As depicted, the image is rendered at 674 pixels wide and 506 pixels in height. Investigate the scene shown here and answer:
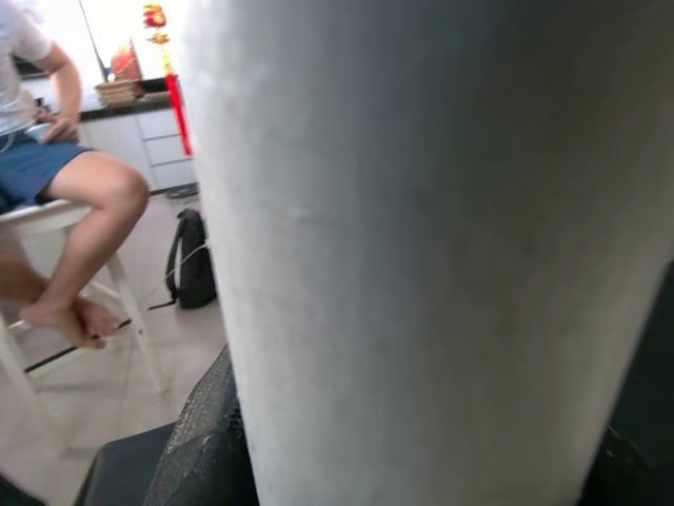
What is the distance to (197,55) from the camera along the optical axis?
0.050 metres

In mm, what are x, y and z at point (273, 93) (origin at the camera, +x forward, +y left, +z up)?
(46, 7, 17)

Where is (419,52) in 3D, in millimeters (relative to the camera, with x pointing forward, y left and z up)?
(41, -8, 19)

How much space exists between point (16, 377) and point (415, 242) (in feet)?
4.331

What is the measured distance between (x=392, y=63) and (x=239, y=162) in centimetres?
2.1

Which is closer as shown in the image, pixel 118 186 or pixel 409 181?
pixel 409 181

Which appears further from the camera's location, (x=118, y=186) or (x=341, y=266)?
(x=118, y=186)

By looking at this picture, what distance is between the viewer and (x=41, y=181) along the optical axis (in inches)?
37.62

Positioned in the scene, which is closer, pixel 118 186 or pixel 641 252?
pixel 641 252

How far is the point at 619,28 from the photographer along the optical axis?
0.133 feet

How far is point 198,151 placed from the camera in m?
0.057

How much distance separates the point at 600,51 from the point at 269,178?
0.036 metres

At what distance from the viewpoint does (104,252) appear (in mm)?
987

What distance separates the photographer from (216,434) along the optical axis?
0.207ft

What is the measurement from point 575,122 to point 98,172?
1078 millimetres

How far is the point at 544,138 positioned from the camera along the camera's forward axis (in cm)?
4.3

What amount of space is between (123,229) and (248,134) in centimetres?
104.5

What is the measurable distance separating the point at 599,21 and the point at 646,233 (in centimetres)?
2.5

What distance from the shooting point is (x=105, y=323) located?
3.600 feet

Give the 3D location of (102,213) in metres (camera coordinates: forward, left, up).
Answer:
(0.954, 0.525, 0.079)

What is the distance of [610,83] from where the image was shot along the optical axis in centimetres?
4.2
